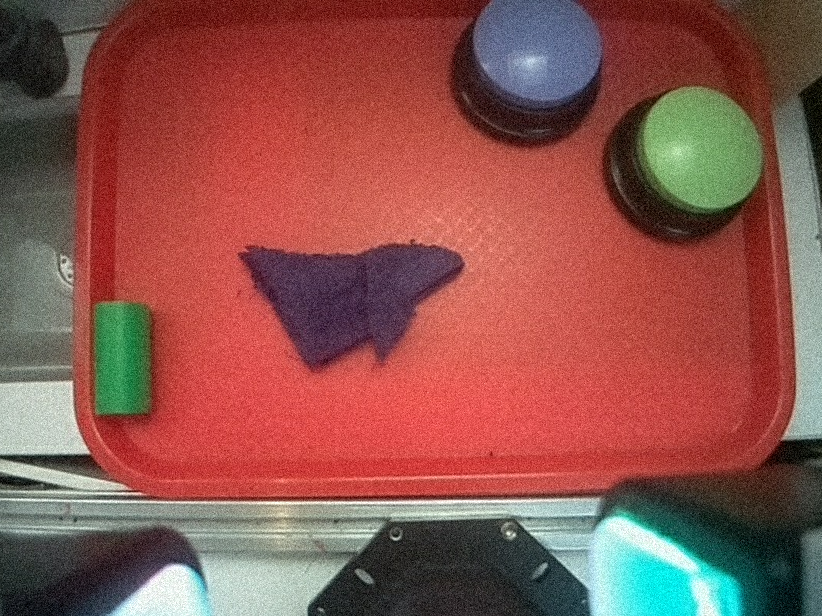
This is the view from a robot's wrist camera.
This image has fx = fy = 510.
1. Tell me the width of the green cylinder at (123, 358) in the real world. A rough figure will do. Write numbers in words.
three centimetres
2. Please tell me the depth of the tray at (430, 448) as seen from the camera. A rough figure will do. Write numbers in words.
twenty-nine centimetres
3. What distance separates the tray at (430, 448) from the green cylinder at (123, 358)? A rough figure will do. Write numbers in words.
seventeen centimetres
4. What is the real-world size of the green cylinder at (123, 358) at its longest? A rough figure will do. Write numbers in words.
six centimetres
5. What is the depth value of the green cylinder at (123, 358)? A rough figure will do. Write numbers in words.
twenty-six centimetres
